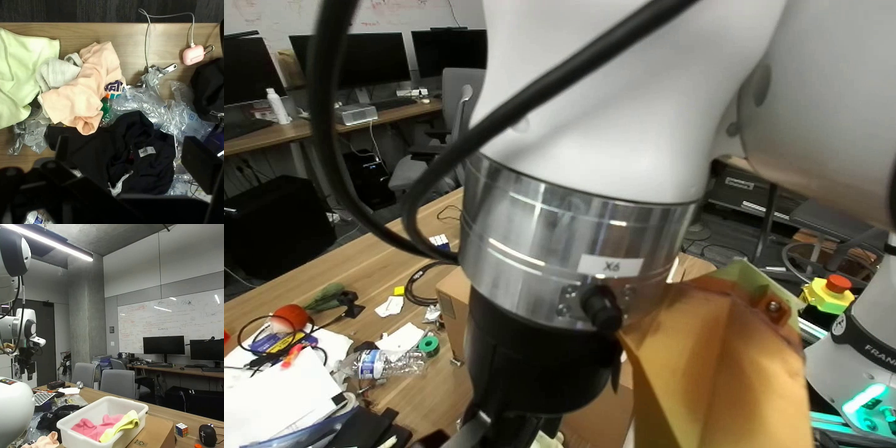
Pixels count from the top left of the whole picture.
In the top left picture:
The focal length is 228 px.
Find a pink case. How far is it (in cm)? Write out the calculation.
Position in the image: (193, 55)
Opposite edges: (182, 59), (204, 50)
Size in pixels = √((204 - 182)² + (59 - 50)²) = 24 px
True size ≈ 7.0 cm
Distance = focal length × true size / size in pixels = 228 × 7.0 / 24 = 66.5 cm
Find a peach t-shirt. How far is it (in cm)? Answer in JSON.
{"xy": [83, 93], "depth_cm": 57.8}
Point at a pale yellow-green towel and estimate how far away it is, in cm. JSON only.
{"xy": [5, 74], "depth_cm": 59.9}
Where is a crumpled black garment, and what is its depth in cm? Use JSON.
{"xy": [86, 149], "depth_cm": 64.0}
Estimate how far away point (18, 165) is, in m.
0.732
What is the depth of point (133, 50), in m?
0.681
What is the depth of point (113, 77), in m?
0.626
